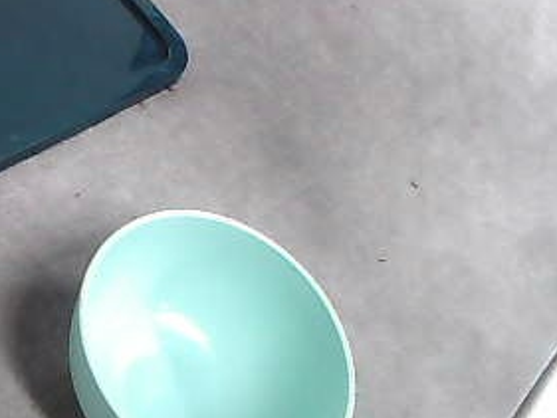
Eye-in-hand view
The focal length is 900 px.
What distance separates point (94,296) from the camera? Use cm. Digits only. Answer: 35.7
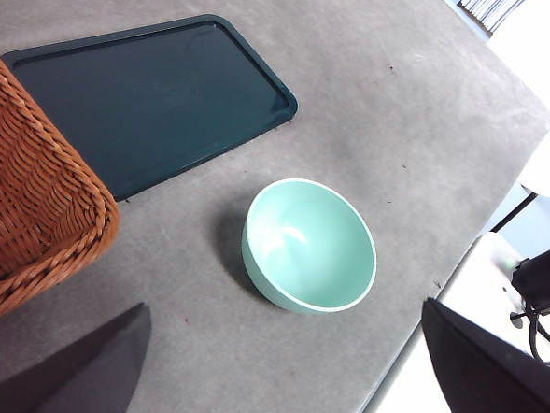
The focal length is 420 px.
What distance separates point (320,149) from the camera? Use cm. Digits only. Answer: 49.3
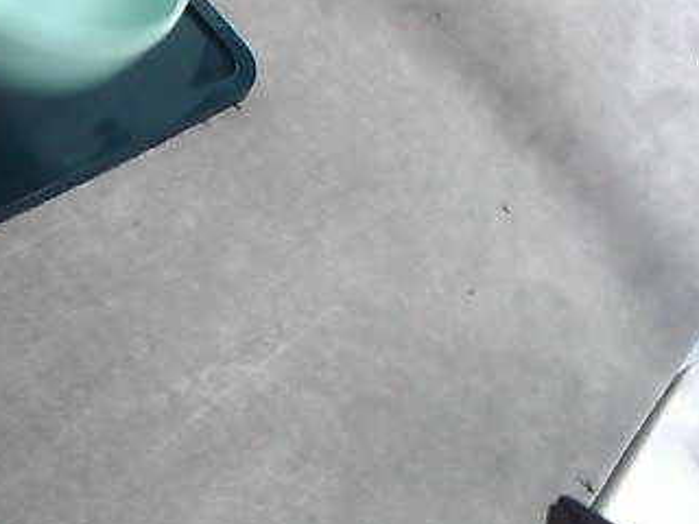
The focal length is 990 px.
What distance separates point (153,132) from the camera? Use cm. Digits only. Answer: 44.7
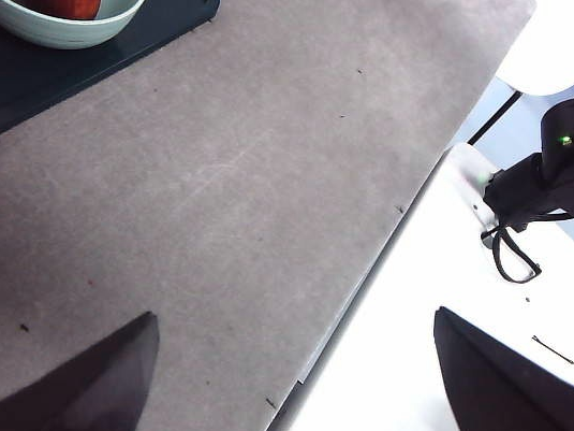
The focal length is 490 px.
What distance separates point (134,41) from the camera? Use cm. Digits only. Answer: 39.2
